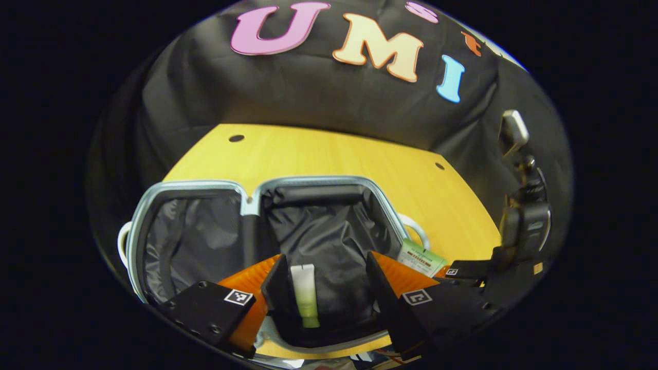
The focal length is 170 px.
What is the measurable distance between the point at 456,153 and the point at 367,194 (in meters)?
0.70

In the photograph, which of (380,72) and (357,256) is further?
(380,72)

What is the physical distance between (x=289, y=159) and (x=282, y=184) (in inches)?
7.07

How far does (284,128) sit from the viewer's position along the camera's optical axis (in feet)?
1.85

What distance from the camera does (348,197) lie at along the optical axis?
32.0 cm

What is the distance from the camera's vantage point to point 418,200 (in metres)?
0.43

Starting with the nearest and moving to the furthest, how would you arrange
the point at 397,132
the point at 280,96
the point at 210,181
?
the point at 210,181
the point at 280,96
the point at 397,132

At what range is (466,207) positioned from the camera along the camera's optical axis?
1.557 ft

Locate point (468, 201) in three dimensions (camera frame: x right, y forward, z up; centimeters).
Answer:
(58.8, 51.0, -6.4)

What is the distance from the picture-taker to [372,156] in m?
0.55

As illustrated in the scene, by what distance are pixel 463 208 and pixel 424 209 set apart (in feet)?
0.83

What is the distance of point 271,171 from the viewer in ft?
1.25

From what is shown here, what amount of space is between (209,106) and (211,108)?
1.3cm

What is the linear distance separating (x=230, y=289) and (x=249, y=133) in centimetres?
56.0

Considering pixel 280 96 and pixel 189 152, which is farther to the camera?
pixel 280 96

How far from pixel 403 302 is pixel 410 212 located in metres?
0.37

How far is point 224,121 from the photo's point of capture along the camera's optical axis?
0.49 metres

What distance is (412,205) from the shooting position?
1.330ft

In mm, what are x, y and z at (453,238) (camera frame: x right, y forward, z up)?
(350, 345, -159)

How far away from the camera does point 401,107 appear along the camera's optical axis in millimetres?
536

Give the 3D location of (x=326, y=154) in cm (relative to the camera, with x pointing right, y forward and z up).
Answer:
(-0.9, 48.9, 11.7)

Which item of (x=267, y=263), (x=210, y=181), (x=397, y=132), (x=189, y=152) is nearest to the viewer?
(x=267, y=263)

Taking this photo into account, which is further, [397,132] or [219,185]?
[397,132]
